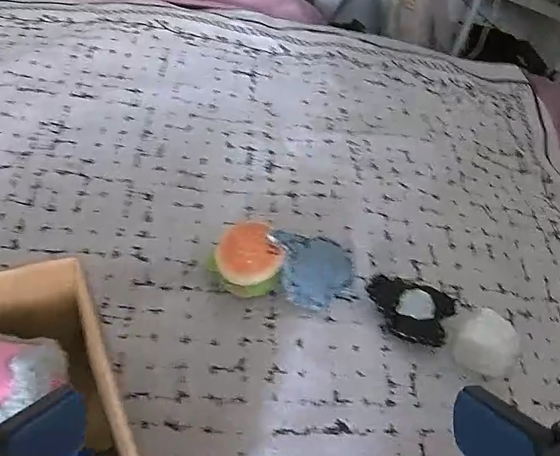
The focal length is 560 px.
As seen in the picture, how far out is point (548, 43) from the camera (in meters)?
1.190

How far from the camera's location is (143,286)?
396mm

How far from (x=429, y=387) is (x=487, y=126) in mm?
390

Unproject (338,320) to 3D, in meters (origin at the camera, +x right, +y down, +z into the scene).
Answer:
(0.043, 0.067, 0.403)

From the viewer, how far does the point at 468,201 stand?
0.536 metres

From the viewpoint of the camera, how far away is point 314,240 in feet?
1.388

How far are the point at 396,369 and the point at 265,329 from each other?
9.7 cm

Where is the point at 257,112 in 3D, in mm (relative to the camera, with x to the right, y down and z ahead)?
(-23, -120, 576)

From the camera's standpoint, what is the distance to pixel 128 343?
14.46 inches

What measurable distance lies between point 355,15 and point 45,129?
0.871 metres

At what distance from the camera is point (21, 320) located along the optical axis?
0.290 meters

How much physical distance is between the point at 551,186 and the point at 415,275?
11.09 inches

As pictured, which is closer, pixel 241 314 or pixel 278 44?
pixel 241 314

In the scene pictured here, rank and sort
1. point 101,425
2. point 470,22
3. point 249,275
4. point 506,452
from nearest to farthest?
point 506,452
point 101,425
point 249,275
point 470,22

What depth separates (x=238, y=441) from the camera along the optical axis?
329mm

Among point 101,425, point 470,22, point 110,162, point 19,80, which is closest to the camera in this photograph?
point 101,425

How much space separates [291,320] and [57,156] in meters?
0.256

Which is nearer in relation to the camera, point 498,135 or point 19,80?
point 19,80

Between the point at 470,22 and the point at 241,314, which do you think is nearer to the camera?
the point at 241,314

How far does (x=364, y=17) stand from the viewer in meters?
1.155

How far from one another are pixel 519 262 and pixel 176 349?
326mm

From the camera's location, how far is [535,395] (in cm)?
39.0

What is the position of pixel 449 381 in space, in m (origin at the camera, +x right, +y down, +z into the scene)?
(0.124, 0.110, 0.383)
